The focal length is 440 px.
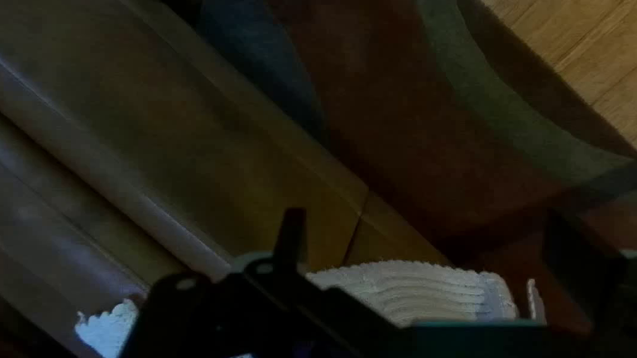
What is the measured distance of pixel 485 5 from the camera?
38.90 inches

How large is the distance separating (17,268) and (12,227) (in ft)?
2.191

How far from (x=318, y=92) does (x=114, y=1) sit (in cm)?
51.2

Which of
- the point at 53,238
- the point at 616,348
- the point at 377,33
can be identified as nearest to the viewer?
the point at 616,348

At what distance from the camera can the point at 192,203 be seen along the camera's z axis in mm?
548

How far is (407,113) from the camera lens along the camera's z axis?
43.72 inches

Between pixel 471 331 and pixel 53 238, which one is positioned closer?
pixel 471 331

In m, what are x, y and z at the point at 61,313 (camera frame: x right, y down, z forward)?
(-0.608, 0.319, 1.083)

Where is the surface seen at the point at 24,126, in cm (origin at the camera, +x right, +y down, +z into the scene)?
(-34.8, -6.2, 54.2)

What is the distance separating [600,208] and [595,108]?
0.256 m

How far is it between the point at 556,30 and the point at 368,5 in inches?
17.07

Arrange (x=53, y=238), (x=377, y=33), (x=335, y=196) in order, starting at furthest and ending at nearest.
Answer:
(x=377, y=33) → (x=335, y=196) → (x=53, y=238)

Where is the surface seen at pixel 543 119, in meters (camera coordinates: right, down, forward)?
(0.543, -0.143, 1.036)

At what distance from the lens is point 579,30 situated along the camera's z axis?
0.955 meters

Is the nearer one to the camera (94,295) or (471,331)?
(471,331)

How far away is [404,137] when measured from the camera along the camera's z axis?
113.2cm

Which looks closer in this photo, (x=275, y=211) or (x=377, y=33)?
(x=275, y=211)

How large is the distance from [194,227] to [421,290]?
0.390 meters

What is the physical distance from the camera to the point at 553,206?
43.26 inches

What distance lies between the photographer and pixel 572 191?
1.074 meters

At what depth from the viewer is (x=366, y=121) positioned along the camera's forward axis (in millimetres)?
1146

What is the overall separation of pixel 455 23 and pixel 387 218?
48.8 cm

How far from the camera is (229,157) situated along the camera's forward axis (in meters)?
0.676
